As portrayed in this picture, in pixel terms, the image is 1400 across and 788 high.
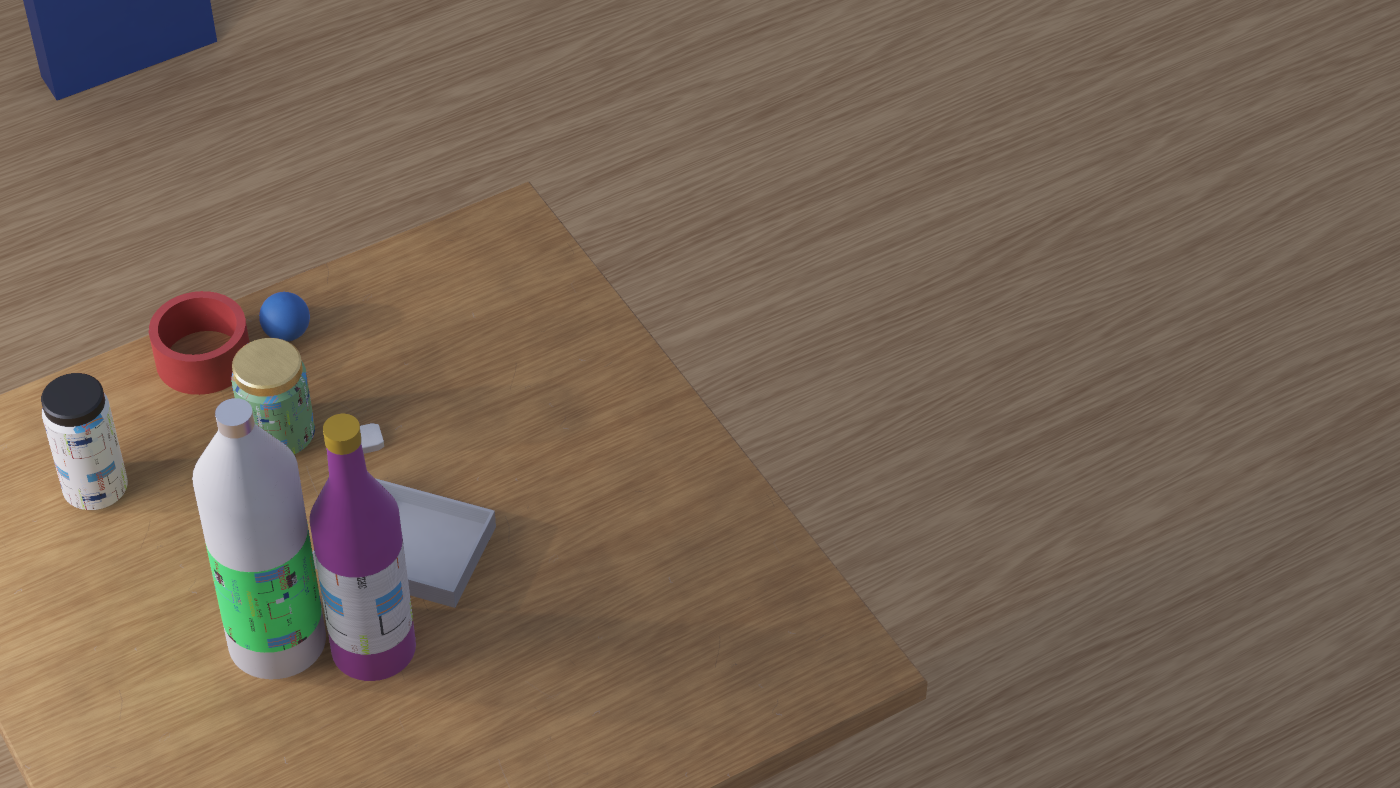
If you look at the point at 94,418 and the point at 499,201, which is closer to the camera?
the point at 94,418

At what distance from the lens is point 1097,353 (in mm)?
3680

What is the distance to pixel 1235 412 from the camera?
142.16 inches

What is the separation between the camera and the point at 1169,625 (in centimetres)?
337.9

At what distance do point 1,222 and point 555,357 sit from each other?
1.427 m

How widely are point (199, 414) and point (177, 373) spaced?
0.147 ft

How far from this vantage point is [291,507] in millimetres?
2302

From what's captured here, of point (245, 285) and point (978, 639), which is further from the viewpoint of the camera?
point (245, 285)

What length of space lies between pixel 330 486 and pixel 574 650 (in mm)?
306

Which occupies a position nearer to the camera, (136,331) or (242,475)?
(242,475)

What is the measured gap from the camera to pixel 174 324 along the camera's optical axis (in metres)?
2.702

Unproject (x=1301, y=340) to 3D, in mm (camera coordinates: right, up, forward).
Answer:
(810, 72, 3697)

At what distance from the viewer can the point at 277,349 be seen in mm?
2570

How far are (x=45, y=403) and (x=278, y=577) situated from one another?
1.013 ft

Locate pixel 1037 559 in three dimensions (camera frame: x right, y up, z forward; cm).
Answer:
(42.4, -20.8, 344.7)

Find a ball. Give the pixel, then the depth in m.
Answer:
(284, 316), 2.682 m

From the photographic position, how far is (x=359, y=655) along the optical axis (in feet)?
7.932

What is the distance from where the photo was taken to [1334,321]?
372.0cm
